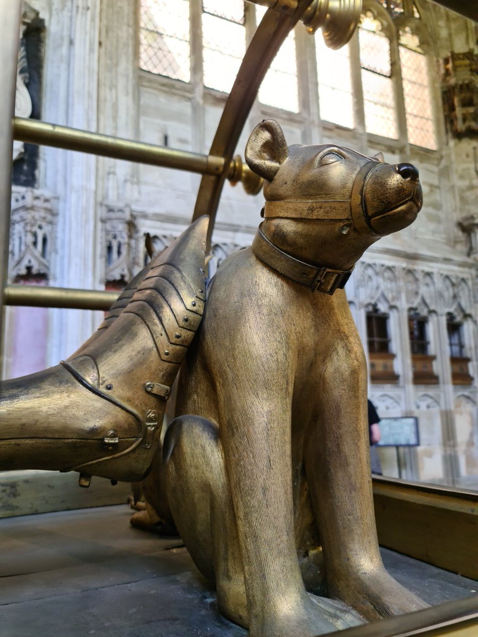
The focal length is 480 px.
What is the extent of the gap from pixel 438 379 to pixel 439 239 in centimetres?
138

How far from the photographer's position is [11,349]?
8.87 ft

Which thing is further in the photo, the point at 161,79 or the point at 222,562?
the point at 161,79

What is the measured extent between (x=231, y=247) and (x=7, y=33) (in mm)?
3188

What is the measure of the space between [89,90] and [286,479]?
316 cm

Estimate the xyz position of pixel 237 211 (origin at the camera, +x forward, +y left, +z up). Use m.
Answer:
(3.79, 0.01, 0.84)

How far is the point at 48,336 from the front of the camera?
2797 millimetres

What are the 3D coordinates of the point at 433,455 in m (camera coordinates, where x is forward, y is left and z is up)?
(4.24, -1.70, -1.20)

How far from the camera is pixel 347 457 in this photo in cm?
64

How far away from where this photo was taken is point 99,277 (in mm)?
3033

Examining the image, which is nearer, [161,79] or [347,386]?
[347,386]

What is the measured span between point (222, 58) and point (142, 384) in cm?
403

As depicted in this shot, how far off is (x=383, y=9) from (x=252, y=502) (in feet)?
18.3

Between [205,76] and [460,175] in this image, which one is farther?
[460,175]

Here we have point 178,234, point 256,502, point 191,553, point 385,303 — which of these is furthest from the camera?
point 385,303

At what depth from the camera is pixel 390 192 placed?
0.56 meters

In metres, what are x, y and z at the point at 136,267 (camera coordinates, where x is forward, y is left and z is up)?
(3.22, 0.68, 0.34)

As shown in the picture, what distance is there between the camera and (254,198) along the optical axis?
389cm

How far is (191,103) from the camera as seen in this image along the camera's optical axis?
150 inches

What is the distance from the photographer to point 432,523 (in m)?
0.87

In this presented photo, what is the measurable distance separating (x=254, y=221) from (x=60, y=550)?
319 centimetres

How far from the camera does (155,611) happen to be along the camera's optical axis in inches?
23.7

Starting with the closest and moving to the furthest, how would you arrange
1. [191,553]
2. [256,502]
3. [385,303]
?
[256,502] → [191,553] → [385,303]
